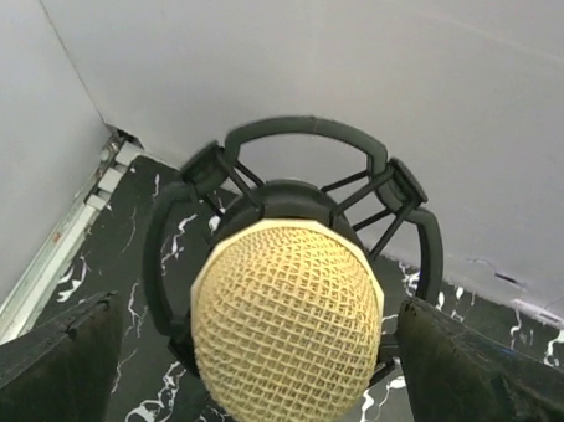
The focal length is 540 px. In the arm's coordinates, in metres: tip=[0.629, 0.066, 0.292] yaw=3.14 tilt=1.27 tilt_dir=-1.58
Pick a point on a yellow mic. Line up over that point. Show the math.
Yellow mic: at (286, 319)
Spot straight below the gripper: (257, 307)
Gap right in the image ≈ 0.006 m
Gap up in the image ≈ -0.012 m
Image right, in the arm's axes = (cos(yaw), sin(yaw)) = (cos(3.14), sin(3.14)) = (-1.000, 0.002)
Image up, in the arm's axes = (-sin(yaw), cos(yaw)) = (-0.002, -1.000)
Move = gap right * image right + gap up * image up = 0.006 * (-1.000, 0.002) + (-0.012) * (-0.002, -1.000) = (-0.006, 0.012) m
Target = tip + move = (0.629, 0.066) + (-0.006, 0.012) = (0.623, 0.078) m
Length of the move = sqrt((-0.006)^2 + 0.012^2) = 0.013 m
Already lined up (within 0.02 m)? 0.013 < 0.02, so yes
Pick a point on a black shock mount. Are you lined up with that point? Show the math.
Black shock mount: at (296, 125)
Spot straight below the gripper: (257, 307)
Gap right in the image ≈ 0.013 m
Gap up in the image ≈ 0.062 m
Image right, in the arm's axes = (cos(yaw), sin(yaw)) = (cos(3.14), sin(3.14)) = (-1.000, 0.002)
Image up, in the arm's axes = (-sin(yaw), cos(yaw)) = (-0.002, -1.000)
Move = gap right * image right + gap up * image up = 0.013 * (-1.000, 0.002) + 0.062 * (-0.002, -1.000) = (-0.013, -0.062) m
Target = tip + move = (0.629, 0.066) + (-0.013, -0.062) = (0.616, 0.004) m
Length of the move = sqrt((-0.013)^2 + (-0.062)^2) = 0.063 m
Lined up (within 0.02 m)? 0.063 >= 0.02, so no
